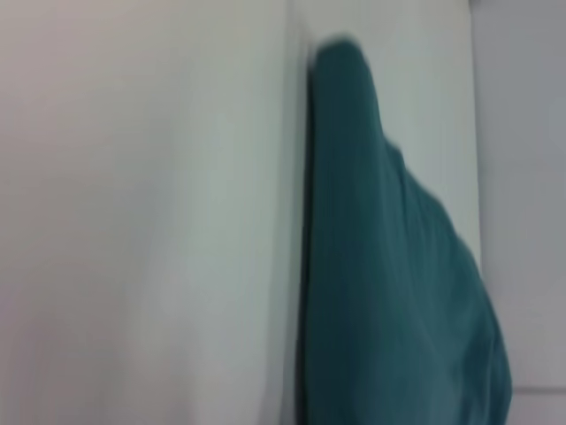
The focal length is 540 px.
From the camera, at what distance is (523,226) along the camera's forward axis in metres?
0.90

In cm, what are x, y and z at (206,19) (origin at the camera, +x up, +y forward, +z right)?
(7.7, 21.3, -2.8)

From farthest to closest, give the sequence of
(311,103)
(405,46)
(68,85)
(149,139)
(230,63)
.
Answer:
(405,46) > (311,103) > (230,63) > (149,139) > (68,85)

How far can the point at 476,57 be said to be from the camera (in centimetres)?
107.0

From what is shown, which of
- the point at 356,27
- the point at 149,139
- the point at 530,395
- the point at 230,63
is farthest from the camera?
the point at 530,395

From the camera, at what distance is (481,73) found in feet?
3.45

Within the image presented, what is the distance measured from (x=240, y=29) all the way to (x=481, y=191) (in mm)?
819

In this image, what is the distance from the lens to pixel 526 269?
2.866 ft

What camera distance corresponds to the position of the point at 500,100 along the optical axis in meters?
1.01

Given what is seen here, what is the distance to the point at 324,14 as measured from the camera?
332 millimetres

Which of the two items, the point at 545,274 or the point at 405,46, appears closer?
the point at 405,46

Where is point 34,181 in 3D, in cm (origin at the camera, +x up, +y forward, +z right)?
(0.9, 13.2, -5.9)

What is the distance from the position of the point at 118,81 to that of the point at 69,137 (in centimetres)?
2.9

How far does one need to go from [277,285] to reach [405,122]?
0.32m

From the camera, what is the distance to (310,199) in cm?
28.8

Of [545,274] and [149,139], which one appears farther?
[545,274]

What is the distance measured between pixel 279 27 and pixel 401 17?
0.31 meters

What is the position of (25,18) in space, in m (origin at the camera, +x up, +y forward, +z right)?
(0.049, 0.135, -0.062)

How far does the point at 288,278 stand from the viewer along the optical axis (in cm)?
25.3

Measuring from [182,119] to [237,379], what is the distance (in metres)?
0.10

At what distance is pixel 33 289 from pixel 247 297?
10.0 cm

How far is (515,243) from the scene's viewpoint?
2.949 ft

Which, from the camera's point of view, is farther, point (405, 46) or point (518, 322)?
point (518, 322)
